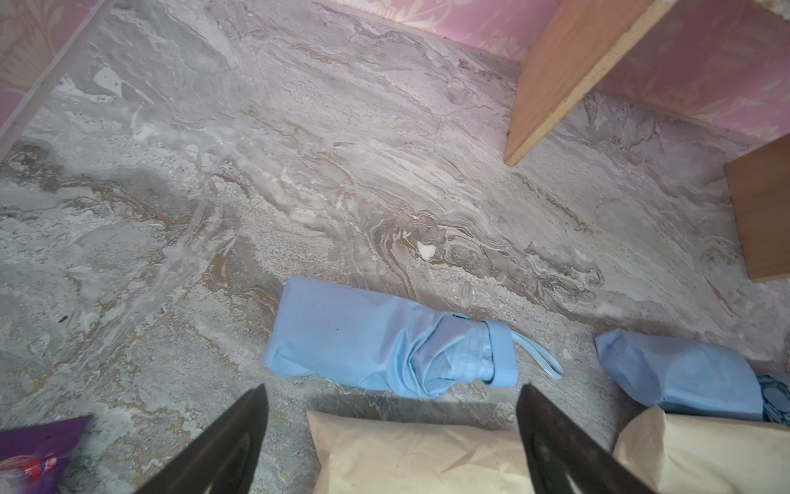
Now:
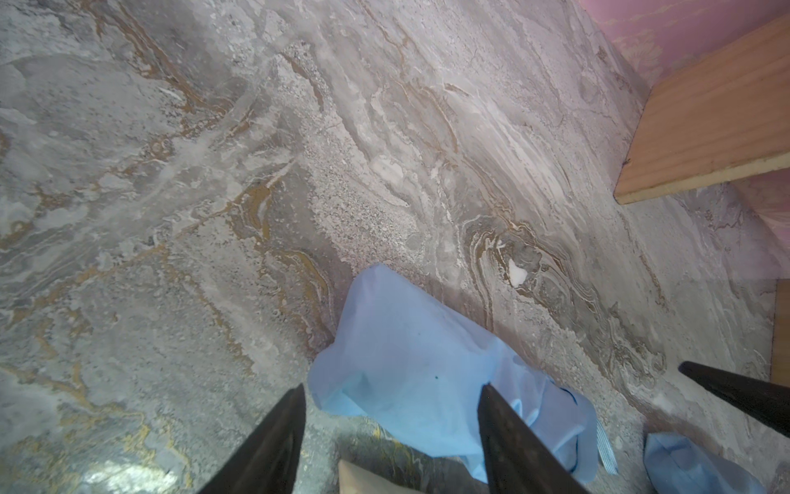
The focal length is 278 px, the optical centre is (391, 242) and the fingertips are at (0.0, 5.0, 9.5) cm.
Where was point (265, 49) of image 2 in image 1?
[205, 176]
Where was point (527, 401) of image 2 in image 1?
[418, 330]
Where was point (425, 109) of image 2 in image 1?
[321, 166]
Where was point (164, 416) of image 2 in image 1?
[190, 410]
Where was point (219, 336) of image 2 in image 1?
[213, 354]
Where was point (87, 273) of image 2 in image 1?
[131, 339]
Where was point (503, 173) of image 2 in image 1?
[395, 184]
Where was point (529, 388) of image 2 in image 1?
[423, 322]
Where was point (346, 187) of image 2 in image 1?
[276, 237]
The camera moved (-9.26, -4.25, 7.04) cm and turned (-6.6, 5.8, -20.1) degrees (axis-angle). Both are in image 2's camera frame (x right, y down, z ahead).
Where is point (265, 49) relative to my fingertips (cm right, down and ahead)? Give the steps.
Match in image 1: (205, 176)
Lens distortion: small
Without the rotation = (205, 176) rotated by (6.6, -5.8, 20.1) degrees = (196, 61)
Shift in x = 196 - 265 = -69 px
Pixels from centre = 196 - 391 = -195 px
Depth = (focal length × move right - pixels from centre × move ahead) / shift = (278 × (-9.26) - (-195) × 7.04) / (-69) = (-2574.28 - (-1372.8)) / (-69) = -1201.48 / (-69) = 17.4 cm
Right of the camera ≈ -7.9 cm
Down from the camera ≈ -11.3 cm
From the fingertips = (right, down, depth) - fingertips = (-7.9, -11.3, 17.4) - (0.0, 5.0, 9.5) = (-7.9, -16.3, 7.9) cm
Between the fingers? no
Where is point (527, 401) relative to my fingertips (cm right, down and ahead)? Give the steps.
Match in image 1: (418, 330)
Lens distortion: small
Without the rotation = (418, 330) rotated by (6.6, -5.8, 20.1) degrees = (364, 295)
Shift in x = 364 - 527 = -163 px
Pixels from centre = 364 - 391 = -27 px
Depth = (focal length × move right - pixels from centre × move ahead) / shift = (278 × (-9.26) - (-27) × 7.04) / (-163) = (-2574.28 - (-190.08)) / (-163) = -2384.2 / (-163) = 14.6 cm
Right of the camera ≈ 7.2 cm
Down from the camera ≈ 7.8 cm
From the fingertips = (right, down, depth) - fingertips = (7.2, 7.8, 14.6) - (0.0, 5.0, 9.5) = (7.2, 2.8, 5.1) cm
Between the fingers? no
